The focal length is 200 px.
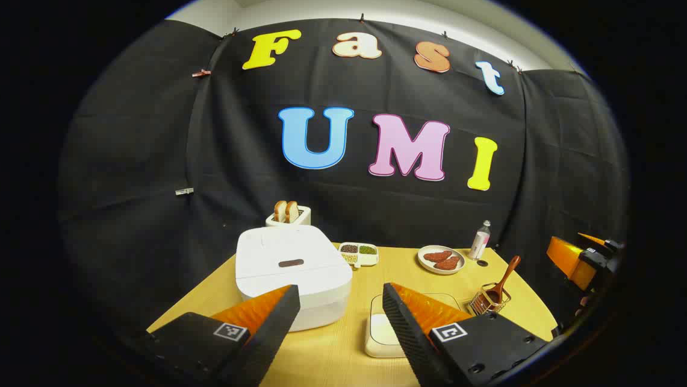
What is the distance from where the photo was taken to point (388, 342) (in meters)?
0.29

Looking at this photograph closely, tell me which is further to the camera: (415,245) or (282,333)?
(415,245)

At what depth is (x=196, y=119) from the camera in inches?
28.49

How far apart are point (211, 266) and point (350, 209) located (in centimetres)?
89.1

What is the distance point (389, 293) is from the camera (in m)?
0.12

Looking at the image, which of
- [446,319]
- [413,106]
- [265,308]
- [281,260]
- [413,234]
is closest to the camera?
[446,319]

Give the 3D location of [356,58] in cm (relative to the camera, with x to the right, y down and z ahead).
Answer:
(6.7, -71.3, 68.7)

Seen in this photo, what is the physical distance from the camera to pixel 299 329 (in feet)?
1.00

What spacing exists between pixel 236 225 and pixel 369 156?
2.587ft

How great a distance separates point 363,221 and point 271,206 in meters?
0.45

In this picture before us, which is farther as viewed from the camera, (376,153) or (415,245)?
(415,245)

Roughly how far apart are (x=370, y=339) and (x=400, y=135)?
0.81 metres

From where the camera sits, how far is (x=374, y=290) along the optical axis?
1.710ft

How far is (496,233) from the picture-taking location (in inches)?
32.12

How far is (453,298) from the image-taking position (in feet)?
1.44

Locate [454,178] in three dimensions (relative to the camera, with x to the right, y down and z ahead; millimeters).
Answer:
(517, -82, 786)

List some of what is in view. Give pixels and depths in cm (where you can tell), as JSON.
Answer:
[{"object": "small bottle", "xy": [479, 239], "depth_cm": 62.0}, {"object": "wire chopstick holder", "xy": [488, 302]}, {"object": "toaster", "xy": [303, 219], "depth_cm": 71.6}, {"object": "white rice cooker", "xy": [292, 275], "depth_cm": 31.8}, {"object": "wooden spoon", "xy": [509, 272]}]

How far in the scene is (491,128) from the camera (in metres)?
0.68
